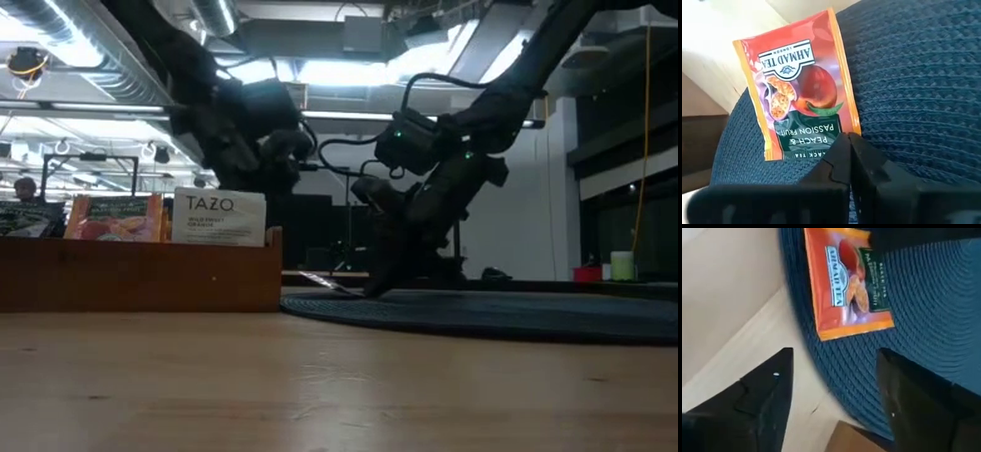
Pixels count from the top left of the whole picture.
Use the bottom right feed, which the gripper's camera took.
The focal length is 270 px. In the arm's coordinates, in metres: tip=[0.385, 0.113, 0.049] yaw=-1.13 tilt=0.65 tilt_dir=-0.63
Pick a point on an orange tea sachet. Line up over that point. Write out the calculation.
Orange tea sachet: pixel (842, 276)
Spot straight below the gripper: (766, 341)
Offset right in the picture ≈ 0.049 m
Offset up in the picture ≈ 0.039 m
Picture right, in the arm's axes = (cos(yaw), sin(yaw)) = (cos(-1.13), sin(-1.13)) = (0.427, -0.904)
Picture up, in the arm's axes = (-sin(yaw), cos(yaw)) = (0.904, 0.427)
Move = offset right * picture right + offset up * picture up = 0.049 * (0.427, -0.904) + 0.039 * (0.904, 0.427) = (0.056, -0.028) m
Goal = tip + move = (0.385, 0.113) + (0.056, -0.028) = (0.441, 0.085) m
Distance to move = sqrt(0.056^2 + (-0.028)^2) = 0.063 m
Lined up before the move (within 0.02 m)? 0.063 >= 0.02, so no
